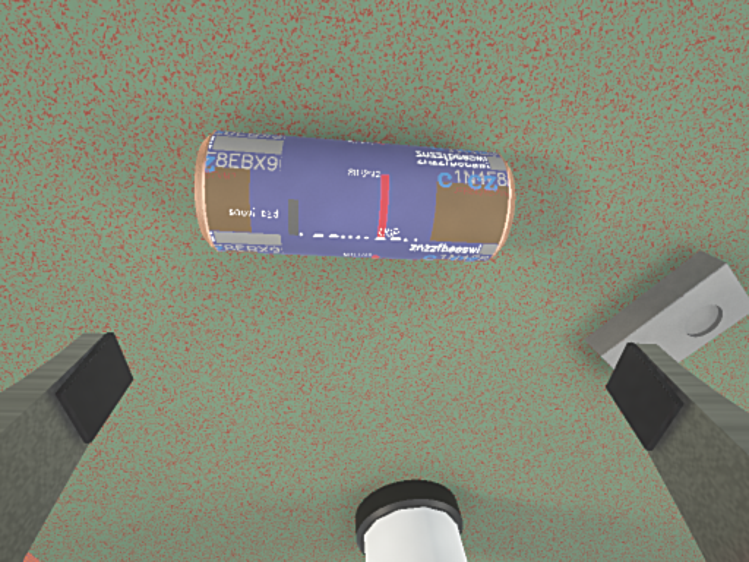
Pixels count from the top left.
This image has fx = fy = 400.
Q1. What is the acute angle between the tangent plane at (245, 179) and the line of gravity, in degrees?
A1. 62°

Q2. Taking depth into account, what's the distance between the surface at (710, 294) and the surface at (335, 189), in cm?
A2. 24.1 cm

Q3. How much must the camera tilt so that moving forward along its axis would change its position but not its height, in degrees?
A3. 62°

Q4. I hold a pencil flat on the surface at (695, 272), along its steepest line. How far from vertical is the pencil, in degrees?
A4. 0°

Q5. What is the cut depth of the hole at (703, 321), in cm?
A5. 0.3 cm

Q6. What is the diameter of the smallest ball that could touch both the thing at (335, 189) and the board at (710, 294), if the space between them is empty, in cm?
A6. 12.2 cm

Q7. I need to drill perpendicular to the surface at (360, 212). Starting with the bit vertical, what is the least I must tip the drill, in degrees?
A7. 5°

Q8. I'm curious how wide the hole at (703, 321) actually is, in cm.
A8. 2.4 cm

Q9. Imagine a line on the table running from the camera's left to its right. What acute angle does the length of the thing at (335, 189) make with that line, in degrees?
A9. 5°

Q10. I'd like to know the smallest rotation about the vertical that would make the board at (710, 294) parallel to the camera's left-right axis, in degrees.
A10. 46°

